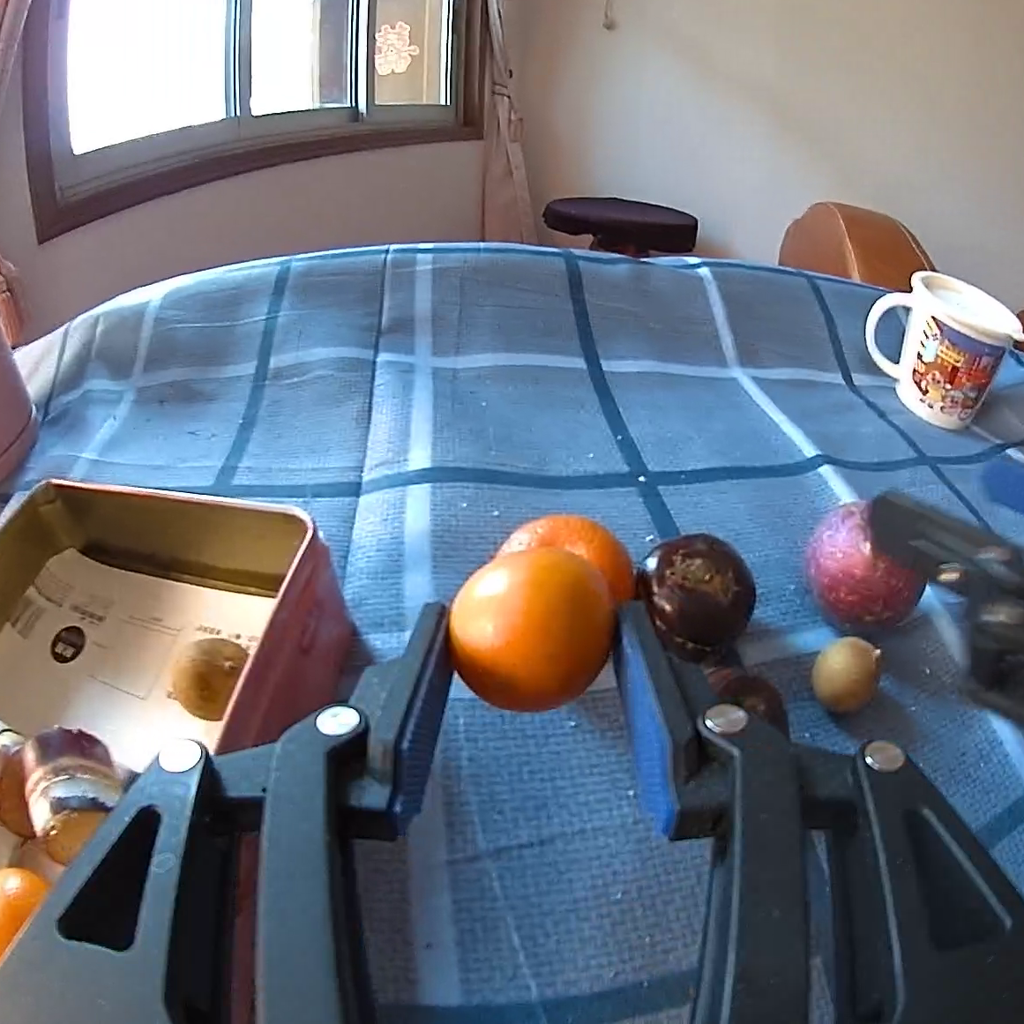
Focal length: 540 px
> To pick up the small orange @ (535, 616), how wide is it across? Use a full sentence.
The small orange @ (535, 616) is approximately 34 mm in width.
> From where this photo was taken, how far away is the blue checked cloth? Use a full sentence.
Looking through the camera, the blue checked cloth is about 281 mm away.
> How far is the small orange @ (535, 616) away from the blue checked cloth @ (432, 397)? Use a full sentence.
The actual distance between the small orange @ (535, 616) and the blue checked cloth @ (432, 397) is close to 201 mm.
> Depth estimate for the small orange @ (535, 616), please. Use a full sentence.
The estimated depth of the small orange @ (535, 616) from the camera is 101 mm.
